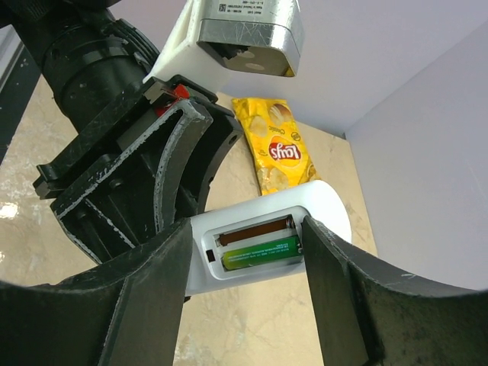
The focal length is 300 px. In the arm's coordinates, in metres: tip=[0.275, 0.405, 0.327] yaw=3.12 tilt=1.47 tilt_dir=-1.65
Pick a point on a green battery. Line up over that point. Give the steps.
Green battery: at (285, 248)
Spot straight below the gripper: (239, 230)
Offset right in the image: about 0.019 m
Offset up in the image: about -0.011 m
Image right, in the arm's axes = (cos(yaw), sin(yaw)) = (cos(3.12), sin(3.12)) = (-1.000, 0.022)
Image up, in the arm's axes = (-sin(yaw), cos(yaw)) = (-0.022, -1.000)
Move = offset right * image right + offset up * image up = 0.019 * (-1.000, 0.022) + (-0.011) * (-0.022, -1.000) = (-0.019, 0.011) m
Goal = tip + move = (0.275, 0.405) + (-0.019, 0.011) = (0.256, 0.416) m
Distance to move = sqrt((-0.019)^2 + 0.011^2) = 0.022 m
Lined up before moving (within 0.02 m)? 0.022 >= 0.02, so no
